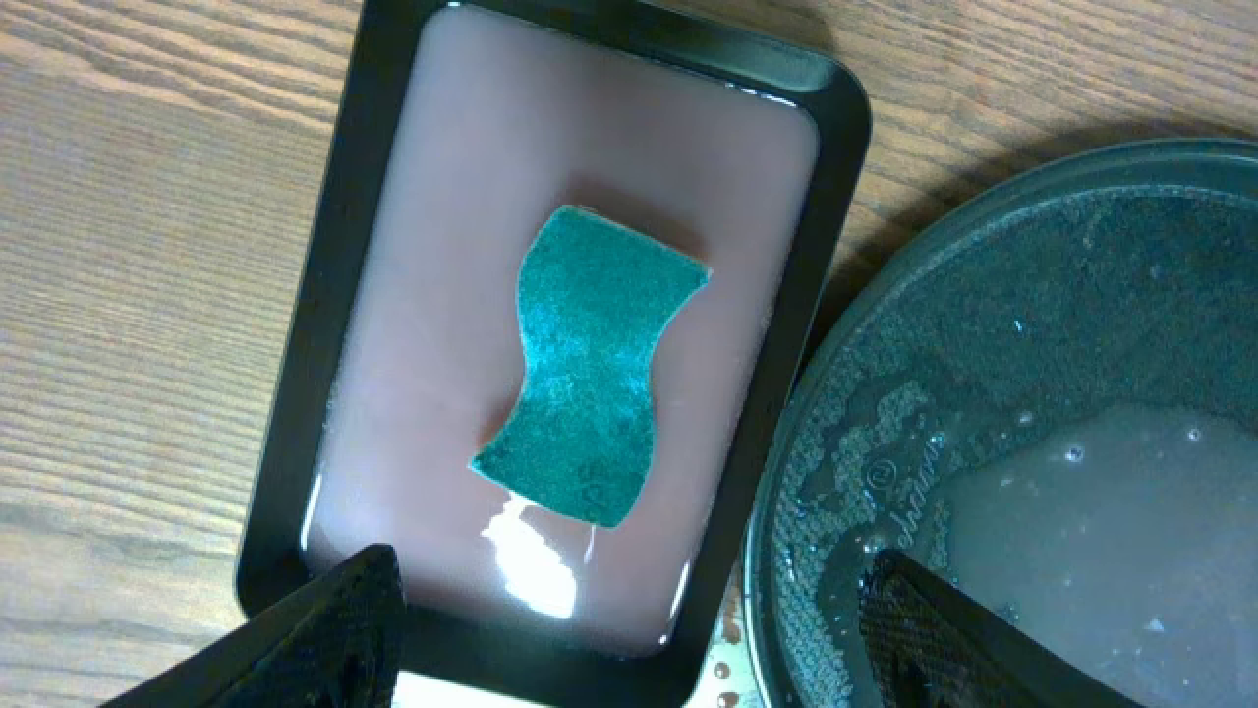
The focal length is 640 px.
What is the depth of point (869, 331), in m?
0.28
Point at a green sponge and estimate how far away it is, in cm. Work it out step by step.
Position in the image: (610, 284)
Edges: (542, 506), (627, 229)
Size in the image = √((627 − 542)² + (506 − 229)²) = 290 px
Actual size ≈ 11.7 cm
Depth = focal length × actual size / size in the image = 640 × 11.7 / 290 = 25.8 cm
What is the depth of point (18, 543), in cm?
28.1
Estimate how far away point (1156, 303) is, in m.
0.28
